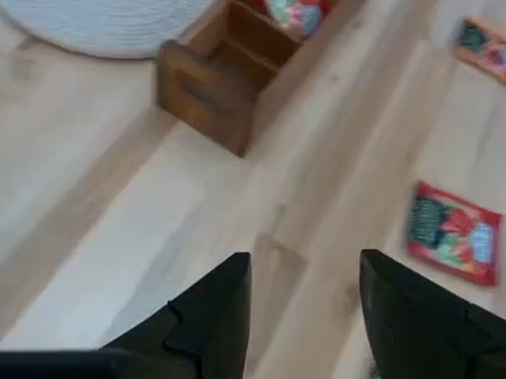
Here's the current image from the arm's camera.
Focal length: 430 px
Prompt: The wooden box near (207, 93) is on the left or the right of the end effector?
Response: left

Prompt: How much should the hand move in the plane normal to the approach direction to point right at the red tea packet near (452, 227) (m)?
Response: It's 0.128 m right and 0.075 m down.

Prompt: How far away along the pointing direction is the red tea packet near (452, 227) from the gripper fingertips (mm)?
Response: Roughly 198 mm ahead of the tips.

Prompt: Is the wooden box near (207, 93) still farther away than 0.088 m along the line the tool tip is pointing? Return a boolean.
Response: true

